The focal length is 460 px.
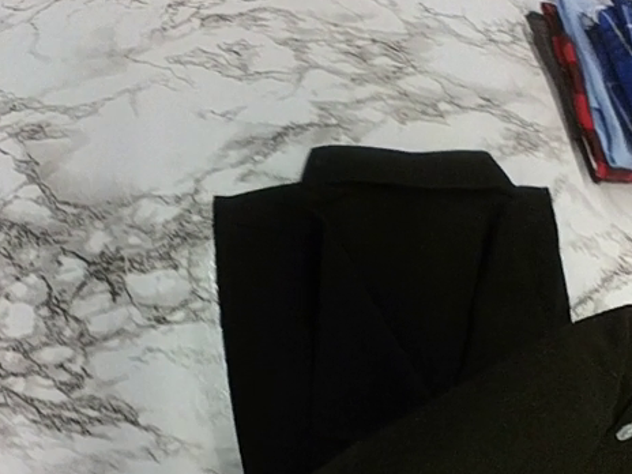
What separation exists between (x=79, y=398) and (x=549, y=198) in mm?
384

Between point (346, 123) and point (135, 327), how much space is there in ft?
0.674

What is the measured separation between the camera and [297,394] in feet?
0.830

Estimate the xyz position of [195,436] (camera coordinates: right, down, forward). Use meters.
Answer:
(-0.070, 0.111, 0.237)

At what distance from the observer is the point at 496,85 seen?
0.403 metres

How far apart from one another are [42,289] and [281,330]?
0.485 feet

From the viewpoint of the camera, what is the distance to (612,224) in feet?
1.268

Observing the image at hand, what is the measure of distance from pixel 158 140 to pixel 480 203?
238 mm

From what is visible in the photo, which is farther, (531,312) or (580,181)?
(580,181)

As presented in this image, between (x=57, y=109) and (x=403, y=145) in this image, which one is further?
(x=403, y=145)

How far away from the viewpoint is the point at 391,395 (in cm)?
26.1

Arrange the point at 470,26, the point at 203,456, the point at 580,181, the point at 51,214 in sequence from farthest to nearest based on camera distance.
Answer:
the point at 470,26 > the point at 580,181 > the point at 51,214 > the point at 203,456

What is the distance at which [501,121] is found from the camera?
0.387 m

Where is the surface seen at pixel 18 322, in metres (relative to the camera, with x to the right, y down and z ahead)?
(-0.178, 0.046, 0.232)

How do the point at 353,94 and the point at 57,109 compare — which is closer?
the point at 57,109

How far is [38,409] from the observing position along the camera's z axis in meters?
0.218

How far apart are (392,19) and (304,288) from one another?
27.4 centimetres

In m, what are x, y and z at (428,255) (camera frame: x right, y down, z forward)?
(0.076, 0.012, 0.306)

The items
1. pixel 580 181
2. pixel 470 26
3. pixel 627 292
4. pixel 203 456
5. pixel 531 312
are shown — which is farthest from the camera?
pixel 470 26

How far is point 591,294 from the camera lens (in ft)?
1.141

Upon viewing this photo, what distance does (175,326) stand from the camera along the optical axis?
256 millimetres

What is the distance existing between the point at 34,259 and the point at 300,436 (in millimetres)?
191

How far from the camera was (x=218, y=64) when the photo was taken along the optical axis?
1.074 feet
